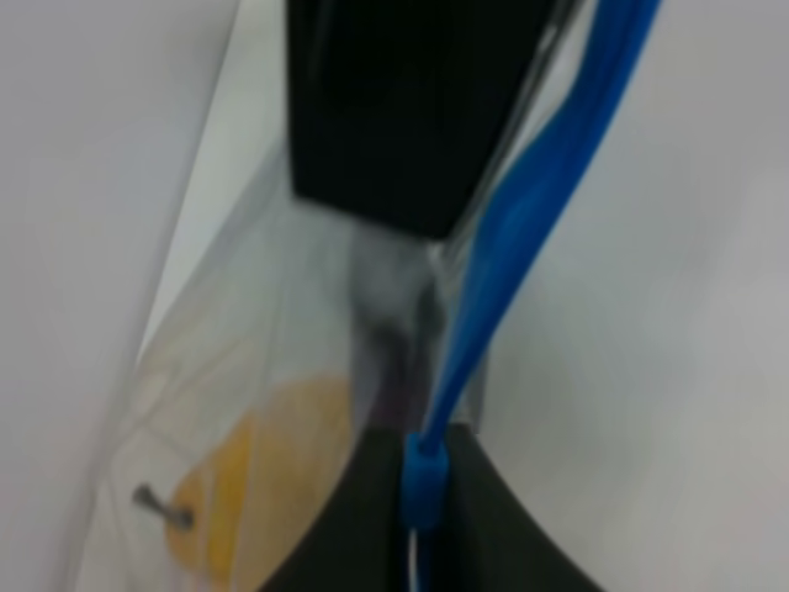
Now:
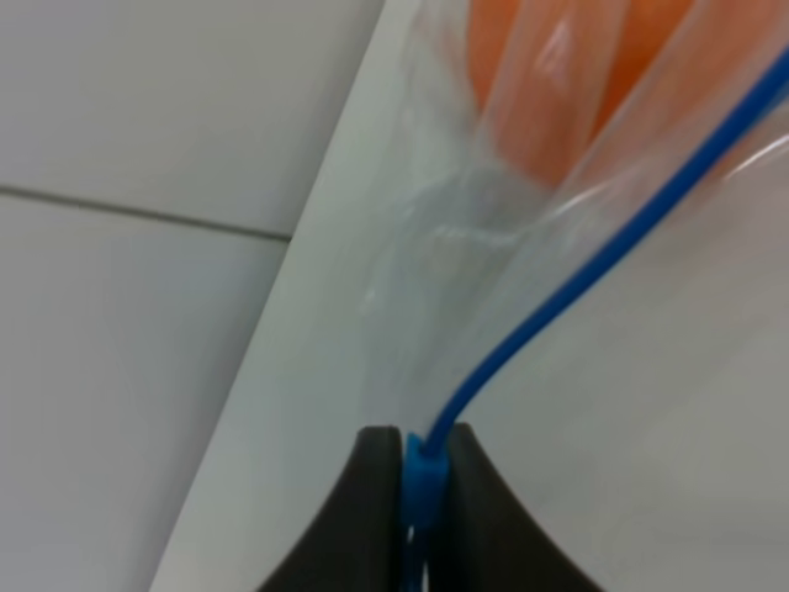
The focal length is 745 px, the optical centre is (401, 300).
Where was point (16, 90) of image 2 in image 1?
out of view
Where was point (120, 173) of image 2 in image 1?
out of view
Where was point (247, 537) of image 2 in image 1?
out of view
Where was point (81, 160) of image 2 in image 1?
out of view
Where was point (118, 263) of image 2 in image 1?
out of view
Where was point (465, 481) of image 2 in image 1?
on the gripper
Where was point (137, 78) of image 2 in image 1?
out of view
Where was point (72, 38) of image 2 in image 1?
out of view
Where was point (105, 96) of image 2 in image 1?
out of view
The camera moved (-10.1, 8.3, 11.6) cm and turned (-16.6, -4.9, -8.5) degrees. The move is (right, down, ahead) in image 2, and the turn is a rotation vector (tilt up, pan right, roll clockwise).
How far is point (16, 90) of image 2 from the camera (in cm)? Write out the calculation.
Same point in image 1: out of view, so can't triangulate
Depth by eye ~ 27.1 cm
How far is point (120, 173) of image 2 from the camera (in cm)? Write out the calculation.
Same point in image 1: out of view, so can't triangulate
Depth by eye ~ 28.7 cm
